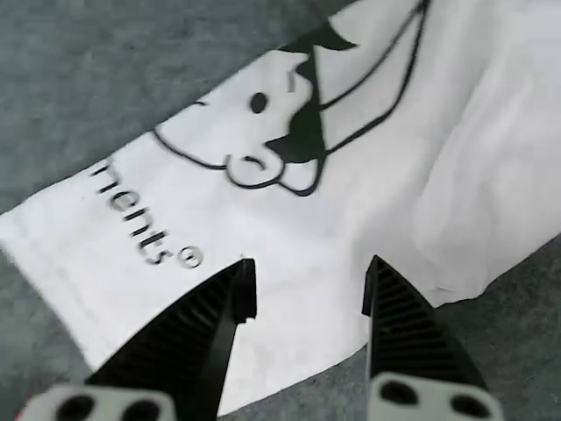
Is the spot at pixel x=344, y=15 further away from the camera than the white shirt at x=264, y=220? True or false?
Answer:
False
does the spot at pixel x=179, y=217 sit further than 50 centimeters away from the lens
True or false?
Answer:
False
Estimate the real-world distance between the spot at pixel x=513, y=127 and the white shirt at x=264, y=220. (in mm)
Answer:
120
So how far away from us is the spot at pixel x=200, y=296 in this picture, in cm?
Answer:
11.1
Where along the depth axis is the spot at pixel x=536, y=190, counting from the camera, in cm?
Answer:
18.3
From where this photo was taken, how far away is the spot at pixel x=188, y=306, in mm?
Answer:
106
